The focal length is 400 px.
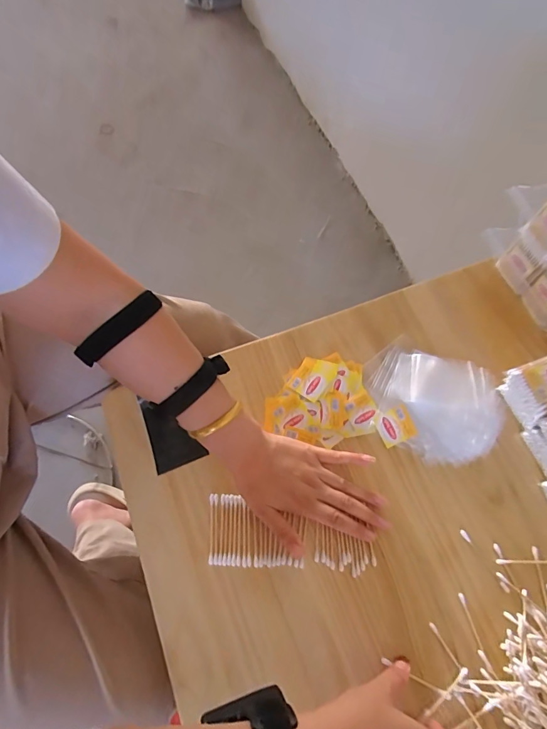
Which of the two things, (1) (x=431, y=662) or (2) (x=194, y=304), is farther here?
(2) (x=194, y=304)

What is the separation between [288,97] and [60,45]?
3.053 ft

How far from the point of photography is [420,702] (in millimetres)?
387

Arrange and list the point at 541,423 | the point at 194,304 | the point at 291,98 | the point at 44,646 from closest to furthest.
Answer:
1. the point at 44,646
2. the point at 541,423
3. the point at 194,304
4. the point at 291,98

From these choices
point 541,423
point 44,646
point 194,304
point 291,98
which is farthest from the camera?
point 291,98

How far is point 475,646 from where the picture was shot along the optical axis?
40.5 centimetres

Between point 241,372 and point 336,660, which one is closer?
point 336,660

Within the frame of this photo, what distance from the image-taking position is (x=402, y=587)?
1.414 feet

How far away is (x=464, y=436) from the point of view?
0.473 metres

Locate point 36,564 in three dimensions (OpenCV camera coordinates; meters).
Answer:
(-0.259, 0.218, 0.437)

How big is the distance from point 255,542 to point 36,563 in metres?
0.241

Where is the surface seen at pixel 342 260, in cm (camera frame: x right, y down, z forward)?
(21.0, -31.7, 122.4)

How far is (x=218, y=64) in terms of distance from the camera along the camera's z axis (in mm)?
1497

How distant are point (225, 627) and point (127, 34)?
6.272 feet

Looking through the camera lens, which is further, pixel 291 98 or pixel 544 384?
pixel 291 98

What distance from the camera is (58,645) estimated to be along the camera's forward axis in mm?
394

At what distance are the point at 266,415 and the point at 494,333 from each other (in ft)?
1.094

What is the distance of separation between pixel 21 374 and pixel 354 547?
17.17 inches

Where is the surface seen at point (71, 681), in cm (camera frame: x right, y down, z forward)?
(-19.1, 29.9, 37.8)

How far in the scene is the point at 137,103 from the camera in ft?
4.811

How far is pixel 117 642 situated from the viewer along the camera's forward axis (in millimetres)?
419

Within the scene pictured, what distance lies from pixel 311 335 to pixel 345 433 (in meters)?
0.139

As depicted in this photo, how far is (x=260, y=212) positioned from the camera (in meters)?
1.336
